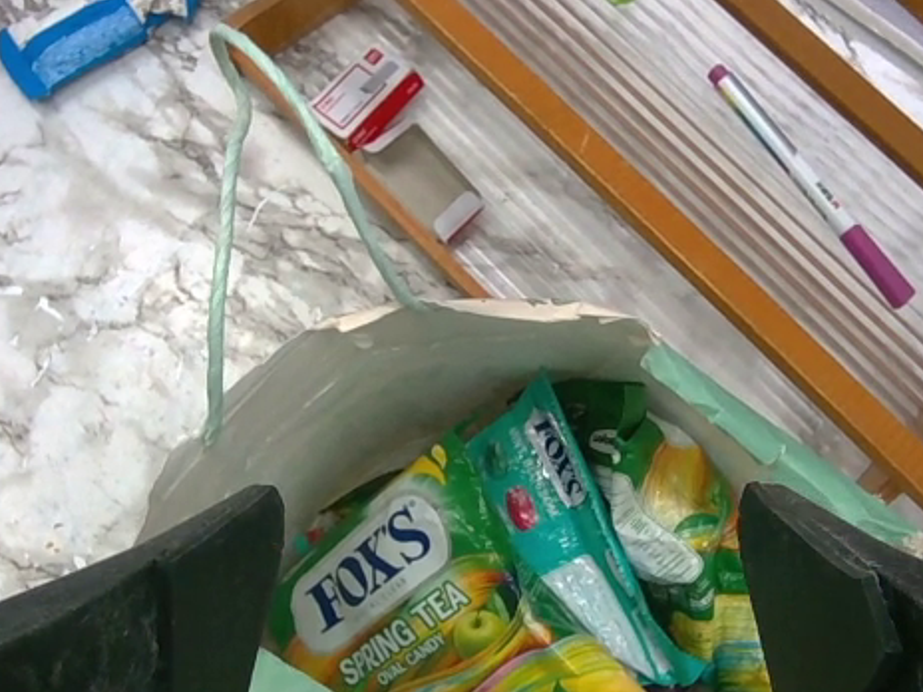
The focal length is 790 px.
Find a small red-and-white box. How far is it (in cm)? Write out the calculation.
Location: (359, 104)
Endpoints: (344, 71), (393, 121)
Span in the image = √((393 - 344)² + (121 - 71)²) = 70 px
Actual span ≈ 4.5 cm
Depth = focal length × actual span / span in the image = 790 × 4.5 / 70 = 50.8 cm
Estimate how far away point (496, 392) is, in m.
0.344
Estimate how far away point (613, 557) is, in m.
0.317
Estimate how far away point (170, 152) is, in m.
0.496
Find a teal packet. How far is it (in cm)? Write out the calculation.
Location: (540, 486)
Endpoints: (504, 414), (652, 682)
Span in the image = √((652 - 504)² + (682 - 414)²) = 306 px
Actual span ≈ 12.4 cm
Depth = focal length × actual span / span in the image = 790 × 12.4 / 306 = 32.0 cm
